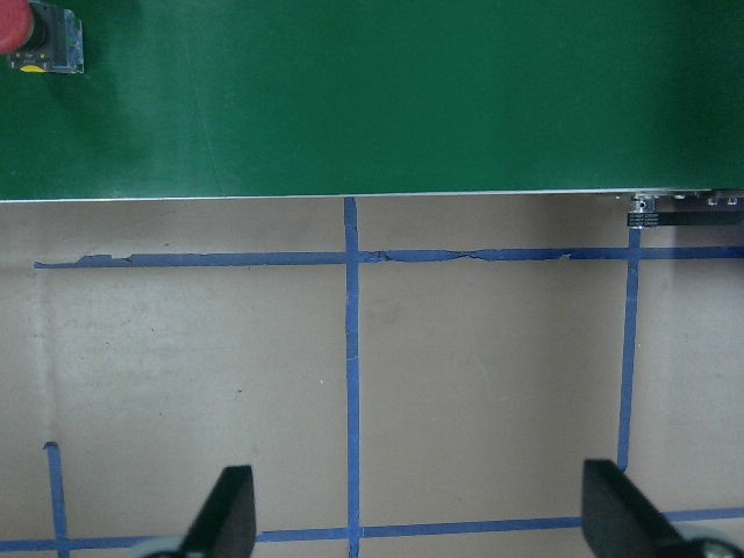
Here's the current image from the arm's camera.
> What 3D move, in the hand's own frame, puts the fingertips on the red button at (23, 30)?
You'd move 0.207 metres left, 0.179 metres up and 0.157 metres forward.
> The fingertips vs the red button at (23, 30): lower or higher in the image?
The fingertips are lower in the image.
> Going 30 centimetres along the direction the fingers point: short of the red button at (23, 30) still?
No
